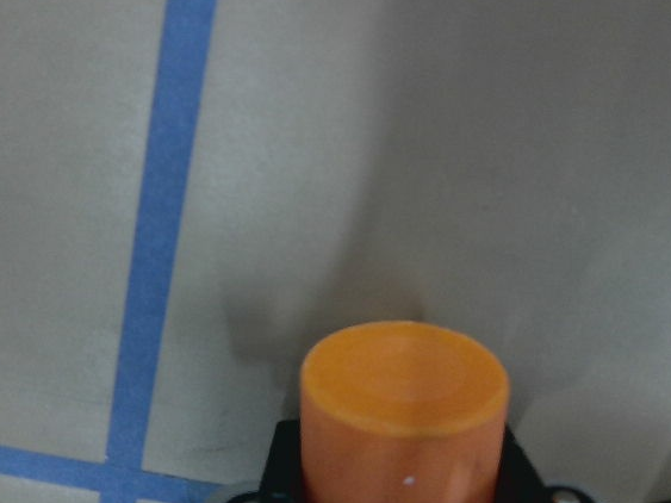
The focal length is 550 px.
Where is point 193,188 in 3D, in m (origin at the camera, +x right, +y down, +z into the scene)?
(-0.034, -0.015, 0.131)

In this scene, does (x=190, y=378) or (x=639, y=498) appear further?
(x=639, y=498)

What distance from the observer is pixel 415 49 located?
0.123 m

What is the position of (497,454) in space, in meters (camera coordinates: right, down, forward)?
(0.034, 0.043, 0.116)

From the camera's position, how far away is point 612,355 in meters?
0.153

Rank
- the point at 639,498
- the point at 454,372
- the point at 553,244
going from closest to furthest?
1. the point at 454,372
2. the point at 553,244
3. the point at 639,498

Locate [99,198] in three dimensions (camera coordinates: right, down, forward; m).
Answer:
(-0.056, -0.013, 0.131)

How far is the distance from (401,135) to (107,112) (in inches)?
2.62

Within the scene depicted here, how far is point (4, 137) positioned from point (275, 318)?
0.076m

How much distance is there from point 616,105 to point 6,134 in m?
0.140

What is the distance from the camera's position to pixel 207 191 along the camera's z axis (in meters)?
0.132

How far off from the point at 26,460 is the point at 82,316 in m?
0.050

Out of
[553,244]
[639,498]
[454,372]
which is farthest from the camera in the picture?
[639,498]

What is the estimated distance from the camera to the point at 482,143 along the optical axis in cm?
13.0

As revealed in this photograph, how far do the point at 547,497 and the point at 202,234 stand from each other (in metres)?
0.096

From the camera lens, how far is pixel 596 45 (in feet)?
0.406

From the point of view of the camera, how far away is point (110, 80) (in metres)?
0.122

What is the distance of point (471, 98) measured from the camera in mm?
127

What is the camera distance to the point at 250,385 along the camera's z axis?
151mm

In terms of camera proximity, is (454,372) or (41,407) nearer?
(454,372)

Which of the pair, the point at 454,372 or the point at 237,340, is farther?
the point at 237,340

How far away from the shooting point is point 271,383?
0.495 ft
